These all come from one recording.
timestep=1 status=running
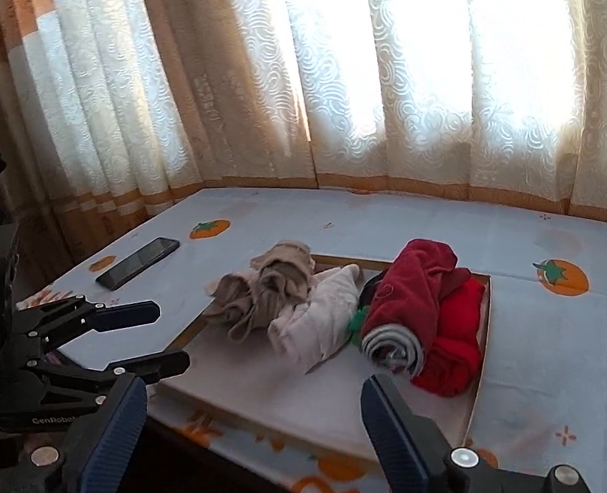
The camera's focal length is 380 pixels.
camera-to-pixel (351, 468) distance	10.2 inches
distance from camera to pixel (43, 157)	50.0 inches
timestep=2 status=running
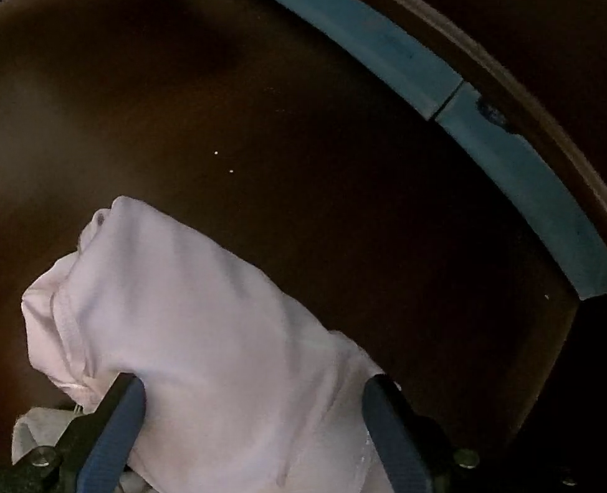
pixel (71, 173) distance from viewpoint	5.6 inches
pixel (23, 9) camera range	6.6 inches
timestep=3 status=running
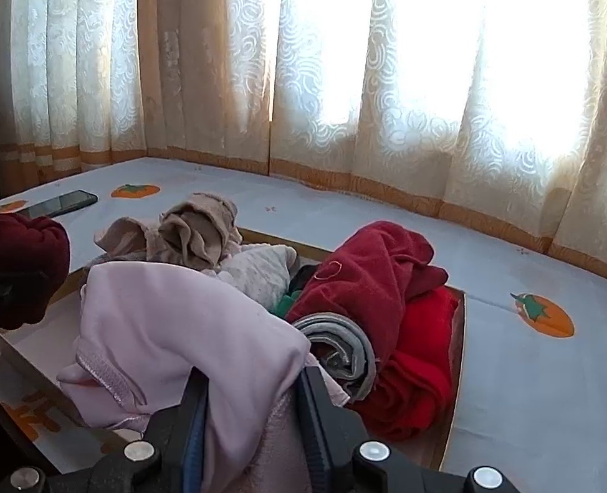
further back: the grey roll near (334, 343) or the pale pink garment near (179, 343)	the grey roll
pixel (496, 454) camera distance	8.5 inches
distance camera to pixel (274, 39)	25.8 inches
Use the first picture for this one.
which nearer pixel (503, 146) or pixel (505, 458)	pixel (505, 458)
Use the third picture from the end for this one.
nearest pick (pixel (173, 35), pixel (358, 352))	pixel (358, 352)
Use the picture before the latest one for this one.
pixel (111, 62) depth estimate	6.5 inches
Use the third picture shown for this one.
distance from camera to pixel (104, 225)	19.0 inches
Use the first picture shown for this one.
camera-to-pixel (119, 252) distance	27.3 inches
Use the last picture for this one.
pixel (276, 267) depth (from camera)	11.5 inches
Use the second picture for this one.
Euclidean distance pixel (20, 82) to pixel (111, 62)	2.1 inches
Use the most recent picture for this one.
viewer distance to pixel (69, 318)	10.5 inches
